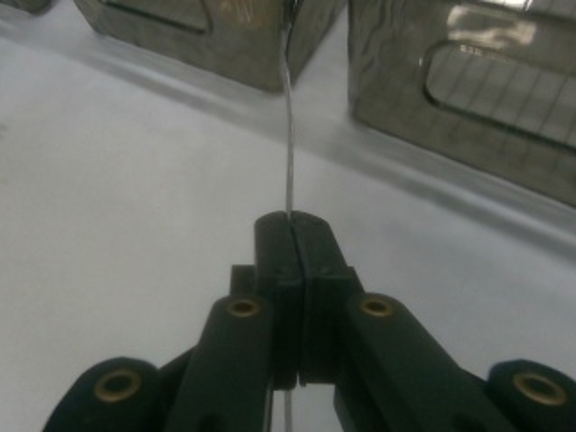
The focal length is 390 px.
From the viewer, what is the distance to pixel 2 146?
0.713ft

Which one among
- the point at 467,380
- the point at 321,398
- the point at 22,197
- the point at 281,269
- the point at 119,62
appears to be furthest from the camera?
the point at 119,62

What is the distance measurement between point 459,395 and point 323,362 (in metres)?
0.03

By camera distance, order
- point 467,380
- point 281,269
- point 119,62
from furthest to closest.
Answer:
1. point 119,62
2. point 281,269
3. point 467,380

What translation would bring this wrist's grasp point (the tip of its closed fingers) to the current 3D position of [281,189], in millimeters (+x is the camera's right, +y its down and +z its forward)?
(-2, -19, 72)

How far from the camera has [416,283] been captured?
0.529ft

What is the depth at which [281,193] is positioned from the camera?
0.604ft

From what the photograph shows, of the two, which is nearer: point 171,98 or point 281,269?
point 281,269

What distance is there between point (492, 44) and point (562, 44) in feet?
0.06

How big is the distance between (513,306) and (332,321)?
0.11 metres

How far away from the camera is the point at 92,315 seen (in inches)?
6.67

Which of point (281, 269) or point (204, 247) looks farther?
point (204, 247)

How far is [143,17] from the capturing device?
0.20m

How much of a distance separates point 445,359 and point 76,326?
6.44 inches

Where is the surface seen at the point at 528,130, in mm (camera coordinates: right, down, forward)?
(83, -30, 143)

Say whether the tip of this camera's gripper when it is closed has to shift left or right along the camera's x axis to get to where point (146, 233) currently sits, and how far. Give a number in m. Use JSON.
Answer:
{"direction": "left", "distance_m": 0.067}

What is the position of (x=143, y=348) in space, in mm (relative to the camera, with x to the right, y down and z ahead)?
(-62, 56, 161)

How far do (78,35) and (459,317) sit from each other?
27.7 centimetres

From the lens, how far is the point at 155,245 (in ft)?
0.59

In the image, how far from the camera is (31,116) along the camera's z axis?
22.4cm

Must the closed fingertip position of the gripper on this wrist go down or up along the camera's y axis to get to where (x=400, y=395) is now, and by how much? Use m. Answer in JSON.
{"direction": "down", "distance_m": 0.017}

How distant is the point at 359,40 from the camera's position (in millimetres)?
151

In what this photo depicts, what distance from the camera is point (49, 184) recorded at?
0.20m

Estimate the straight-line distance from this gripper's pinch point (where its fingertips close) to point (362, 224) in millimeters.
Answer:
70

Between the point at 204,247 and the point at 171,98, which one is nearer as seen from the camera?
the point at 204,247

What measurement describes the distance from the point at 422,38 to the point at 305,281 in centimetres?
9.9

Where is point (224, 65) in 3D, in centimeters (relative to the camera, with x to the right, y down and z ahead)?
(-3.4, -8.0, 20.5)
